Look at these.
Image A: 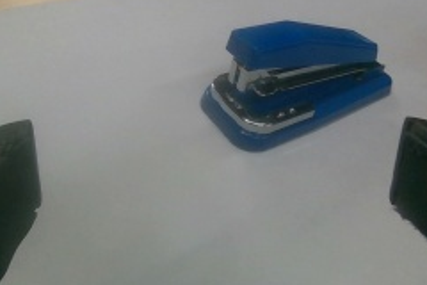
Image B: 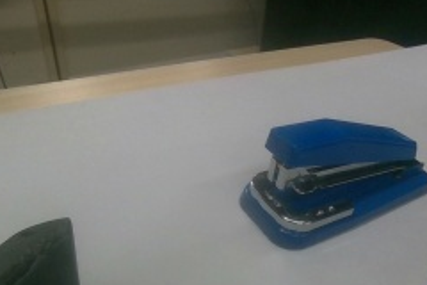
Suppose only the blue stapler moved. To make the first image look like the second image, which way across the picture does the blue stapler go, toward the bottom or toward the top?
Toward the bottom.
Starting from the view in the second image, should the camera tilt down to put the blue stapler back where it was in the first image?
Yes.
